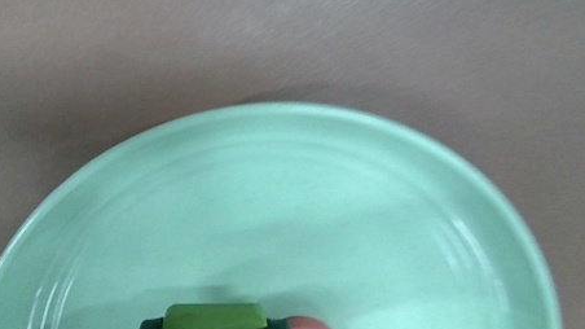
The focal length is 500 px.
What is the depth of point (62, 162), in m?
0.17
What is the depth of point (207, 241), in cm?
17.7
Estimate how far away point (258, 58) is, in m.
0.17
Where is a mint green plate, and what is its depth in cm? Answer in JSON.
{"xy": [329, 214], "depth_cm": 17.7}
